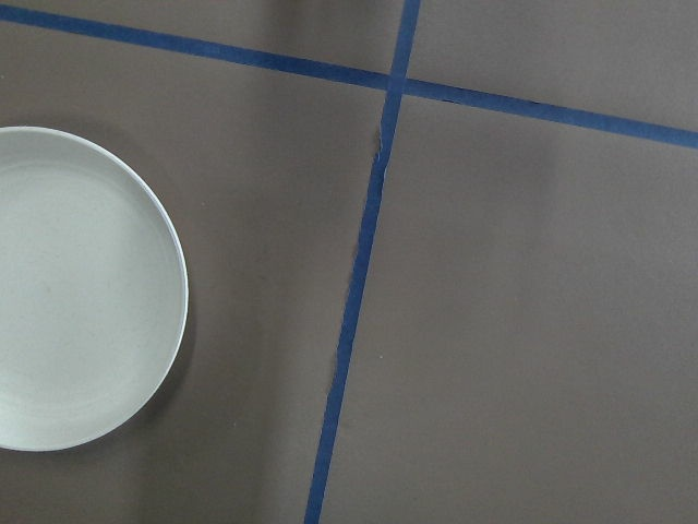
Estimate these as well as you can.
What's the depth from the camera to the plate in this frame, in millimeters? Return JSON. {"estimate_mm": 331}
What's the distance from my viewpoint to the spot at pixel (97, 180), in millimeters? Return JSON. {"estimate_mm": 321}
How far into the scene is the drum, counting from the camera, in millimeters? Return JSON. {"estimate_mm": null}
